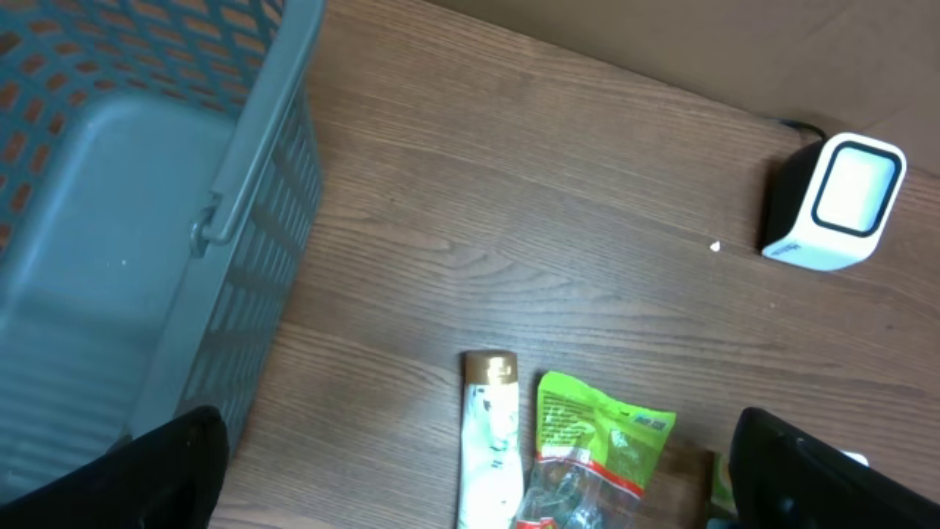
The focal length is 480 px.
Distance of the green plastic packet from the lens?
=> 44.8 cm
